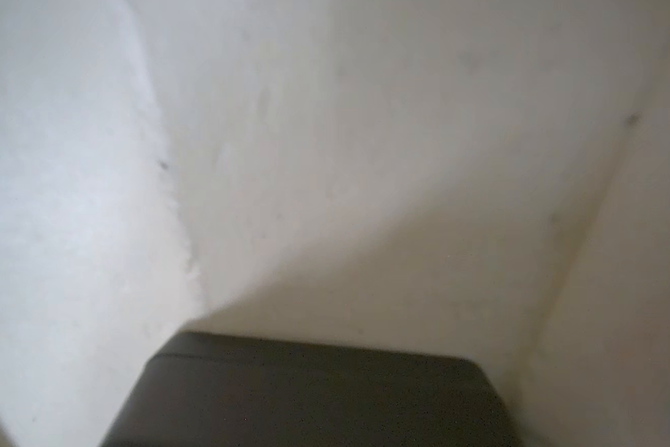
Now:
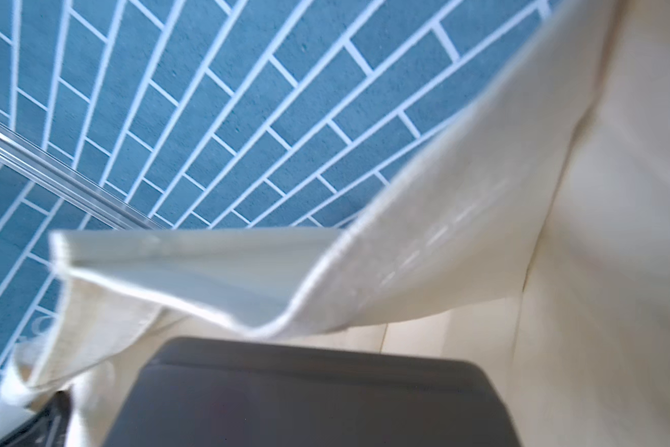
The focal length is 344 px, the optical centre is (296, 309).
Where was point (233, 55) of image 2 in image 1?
out of view
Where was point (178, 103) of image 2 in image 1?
out of view
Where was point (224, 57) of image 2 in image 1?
out of view
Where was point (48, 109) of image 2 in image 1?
out of view
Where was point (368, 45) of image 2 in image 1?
out of view
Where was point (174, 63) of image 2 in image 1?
out of view
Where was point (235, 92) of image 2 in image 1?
out of view
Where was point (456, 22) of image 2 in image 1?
out of view
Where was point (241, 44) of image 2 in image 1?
out of view
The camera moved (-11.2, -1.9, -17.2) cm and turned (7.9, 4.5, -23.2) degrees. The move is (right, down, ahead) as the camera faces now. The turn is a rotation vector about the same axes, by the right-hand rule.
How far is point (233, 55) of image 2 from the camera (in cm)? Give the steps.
Match in image 1: out of view, so can't triangulate
Depth by eye ≈ 34.2 cm
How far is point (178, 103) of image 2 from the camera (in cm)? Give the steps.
Match in image 1: out of view, so can't triangulate
Depth by eye ≈ 40.2 cm
